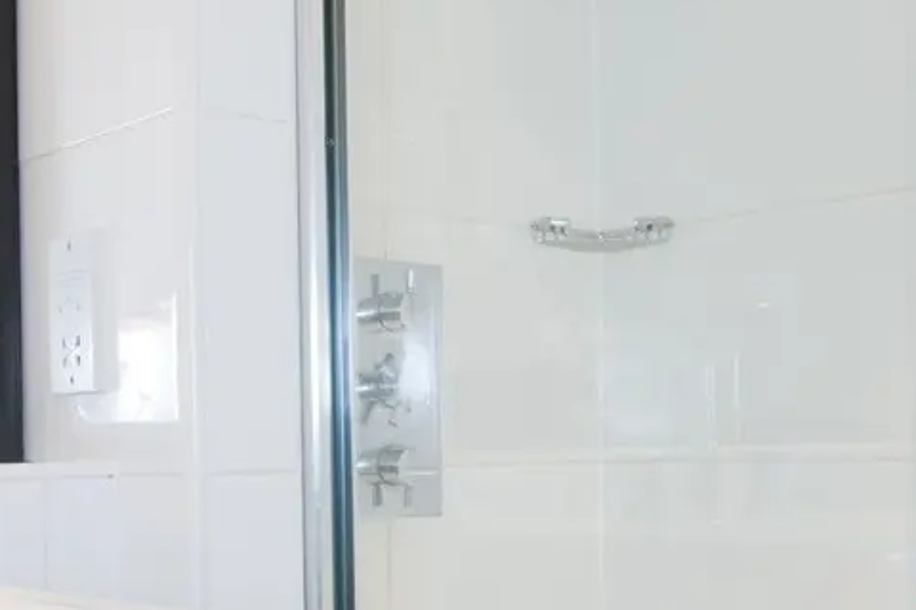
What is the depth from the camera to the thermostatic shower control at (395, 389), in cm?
149.4
